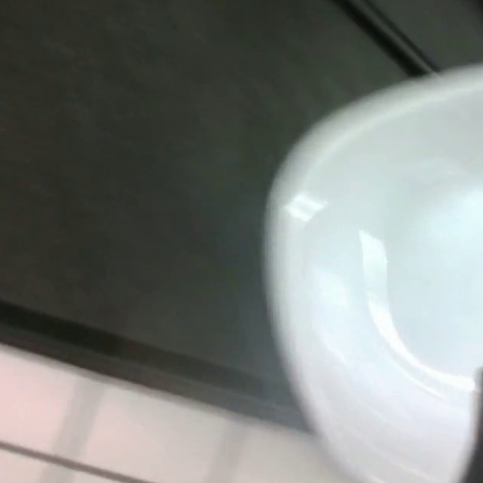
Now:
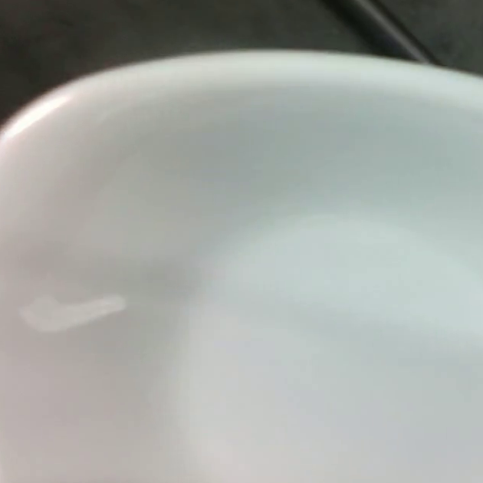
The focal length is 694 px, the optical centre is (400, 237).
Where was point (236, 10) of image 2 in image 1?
[323, 32]
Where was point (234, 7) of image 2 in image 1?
[322, 30]
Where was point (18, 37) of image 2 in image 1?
[207, 41]
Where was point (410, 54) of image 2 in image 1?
[415, 56]
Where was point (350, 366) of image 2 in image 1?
[380, 224]
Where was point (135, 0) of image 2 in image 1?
[271, 25]
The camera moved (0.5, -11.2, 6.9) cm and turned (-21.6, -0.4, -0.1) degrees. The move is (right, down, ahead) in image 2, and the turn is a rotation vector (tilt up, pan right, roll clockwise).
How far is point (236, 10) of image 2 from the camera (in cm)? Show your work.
Match in image 1: (323, 32)
Lens distortion: small
Without the rotation = (323, 32) rotated by (21.6, 0.4, 0.1) degrees = (312, -306)
Parallax in y = -306 − 10 = -316 px
Pixels from centre = -306 − 237 = -543 px
Depth = (focal length × move down − pixels from centre × move ahead) ÷ parallax = (694 × (-11.2) − (-543) × 6.9) ÷ (-316) = (-7772.8 − (-3746.7)) ÷ (-316) = -4026.1 ÷ (-316) = 12.7 cm
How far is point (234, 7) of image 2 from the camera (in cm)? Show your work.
Match in image 1: (322, 30)
Lens distortion: small
Without the rotation = (322, 30) rotated by (21.6, 0.4, 0.1) degrees = (311, -309)
Parallax in y = -309 − 7 = -316 px
Pixels from centre = -309 − 237 = -546 px
Depth = (focal length × move down − pixels from centre × move ahead) ÷ parallax = (694 × (-11.2) − (-546) × 6.9) ÷ (-316) = (-7772.8 − (-3767.4)) ÷ (-316) = -4005.4 ÷ (-316) = 12.7 cm
